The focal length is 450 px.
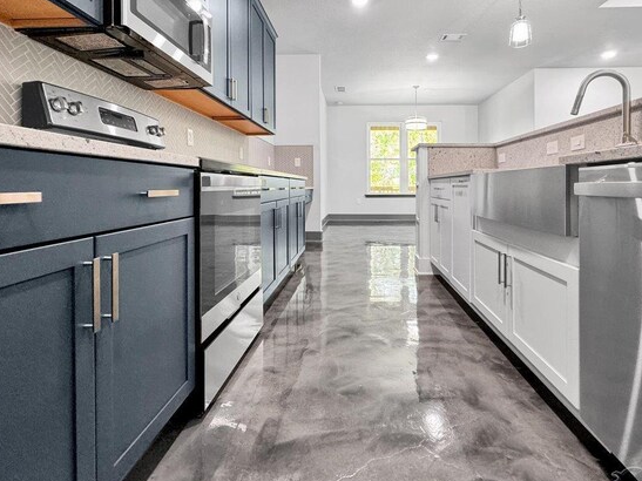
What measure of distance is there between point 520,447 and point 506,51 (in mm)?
6614

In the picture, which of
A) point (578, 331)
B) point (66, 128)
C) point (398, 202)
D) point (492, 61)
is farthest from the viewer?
point (398, 202)

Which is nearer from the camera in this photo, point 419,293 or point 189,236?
point 189,236

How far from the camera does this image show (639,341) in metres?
1.05

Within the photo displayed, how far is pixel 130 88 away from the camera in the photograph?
2.29 meters

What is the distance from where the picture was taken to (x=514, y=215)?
1.91m

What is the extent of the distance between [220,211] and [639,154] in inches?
55.9

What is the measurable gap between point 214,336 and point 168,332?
0.41 m

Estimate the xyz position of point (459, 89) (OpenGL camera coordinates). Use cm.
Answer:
(285, 309, -927)

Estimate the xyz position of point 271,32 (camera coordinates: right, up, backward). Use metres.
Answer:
(-0.46, 1.96, -4.36)

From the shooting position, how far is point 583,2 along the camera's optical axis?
16.1 ft

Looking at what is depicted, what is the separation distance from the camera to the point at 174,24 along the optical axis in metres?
2.03

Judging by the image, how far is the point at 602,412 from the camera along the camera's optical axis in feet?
4.00

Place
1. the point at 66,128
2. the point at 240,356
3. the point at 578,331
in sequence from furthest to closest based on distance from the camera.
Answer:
the point at 240,356, the point at 66,128, the point at 578,331

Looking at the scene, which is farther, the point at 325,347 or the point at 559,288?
the point at 325,347

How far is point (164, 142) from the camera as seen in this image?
2.66 meters

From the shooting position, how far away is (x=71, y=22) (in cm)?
155

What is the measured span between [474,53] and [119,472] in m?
7.18

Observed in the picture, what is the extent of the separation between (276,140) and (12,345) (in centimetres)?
654

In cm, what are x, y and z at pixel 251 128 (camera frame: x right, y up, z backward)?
(-63, 103, -425)

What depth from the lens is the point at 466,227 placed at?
2910mm

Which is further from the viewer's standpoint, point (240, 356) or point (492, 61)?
point (492, 61)

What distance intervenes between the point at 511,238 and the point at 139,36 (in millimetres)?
1725
